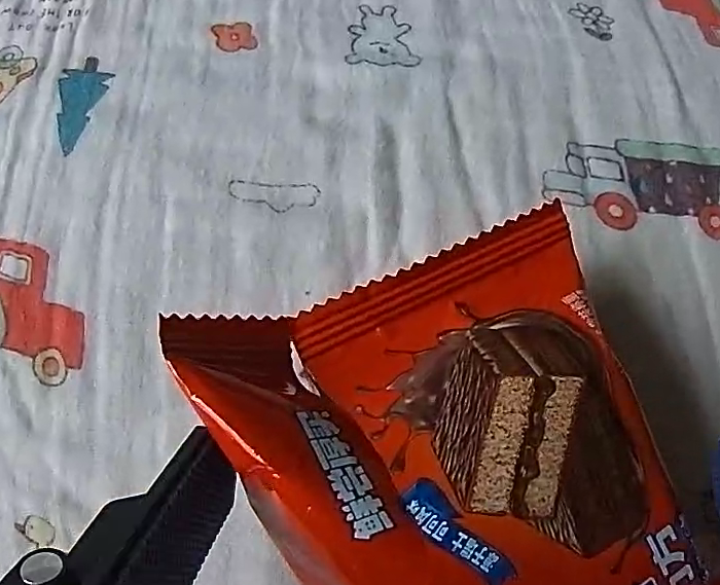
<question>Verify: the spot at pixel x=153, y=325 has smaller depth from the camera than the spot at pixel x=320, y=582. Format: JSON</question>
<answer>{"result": false}</answer>
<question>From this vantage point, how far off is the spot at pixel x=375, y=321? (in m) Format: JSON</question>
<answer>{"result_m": 0.116}</answer>
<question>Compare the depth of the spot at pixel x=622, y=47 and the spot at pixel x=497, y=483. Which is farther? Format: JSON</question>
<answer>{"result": "spot at pixel x=622, y=47"}</answer>
